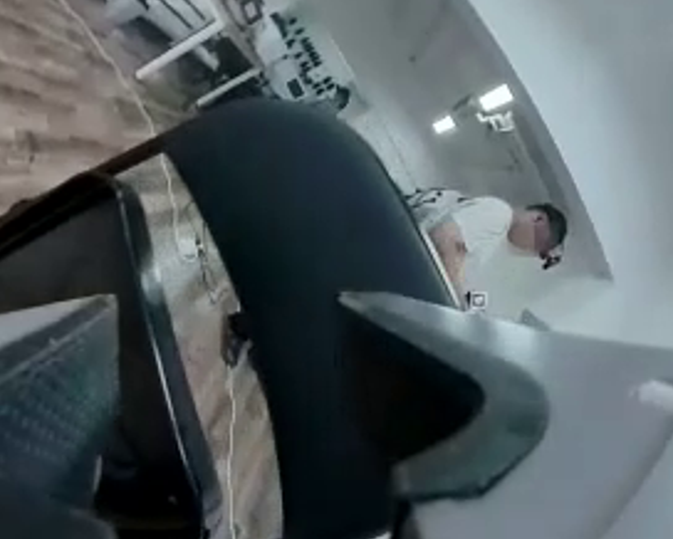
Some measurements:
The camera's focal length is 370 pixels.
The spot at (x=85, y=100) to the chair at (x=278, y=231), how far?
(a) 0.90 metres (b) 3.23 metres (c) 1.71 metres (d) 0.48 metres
(c)

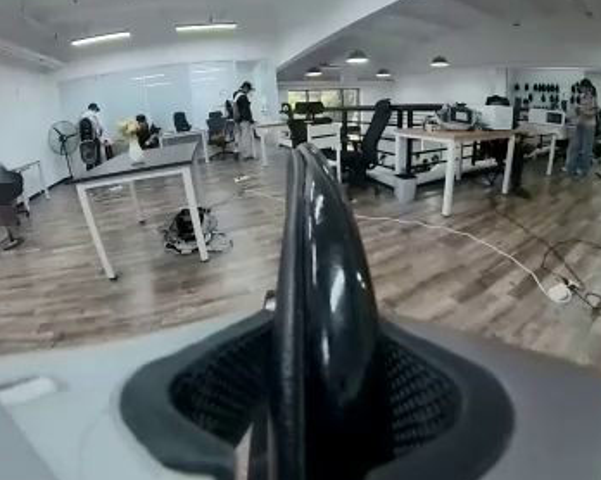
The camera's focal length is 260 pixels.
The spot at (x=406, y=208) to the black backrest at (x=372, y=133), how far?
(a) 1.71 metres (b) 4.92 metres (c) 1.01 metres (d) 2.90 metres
(c)

